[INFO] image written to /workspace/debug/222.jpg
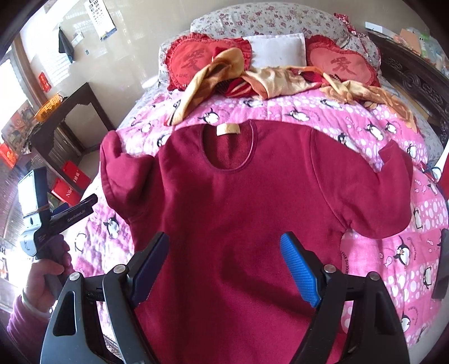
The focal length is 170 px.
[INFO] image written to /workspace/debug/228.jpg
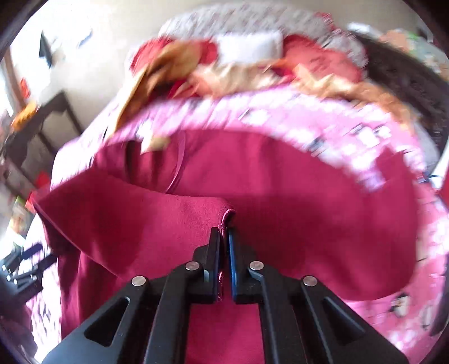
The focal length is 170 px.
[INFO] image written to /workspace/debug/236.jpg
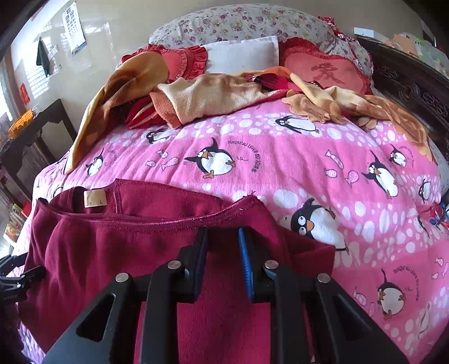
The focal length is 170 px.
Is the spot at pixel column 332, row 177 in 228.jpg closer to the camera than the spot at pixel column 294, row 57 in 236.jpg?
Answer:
yes
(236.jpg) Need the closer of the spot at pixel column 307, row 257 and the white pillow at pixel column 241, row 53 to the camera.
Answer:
the spot at pixel column 307, row 257
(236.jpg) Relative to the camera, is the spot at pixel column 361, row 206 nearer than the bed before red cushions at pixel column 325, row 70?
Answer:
yes
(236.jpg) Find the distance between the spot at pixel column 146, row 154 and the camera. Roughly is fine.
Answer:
20 centimetres
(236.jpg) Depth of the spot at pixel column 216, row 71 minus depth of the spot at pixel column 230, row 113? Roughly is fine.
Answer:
25 centimetres
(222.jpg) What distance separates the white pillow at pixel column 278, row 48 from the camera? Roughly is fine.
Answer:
56 centimetres
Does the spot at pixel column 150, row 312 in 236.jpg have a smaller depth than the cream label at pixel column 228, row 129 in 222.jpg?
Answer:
yes
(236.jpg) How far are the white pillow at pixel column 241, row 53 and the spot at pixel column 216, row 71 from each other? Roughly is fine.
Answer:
12 centimetres
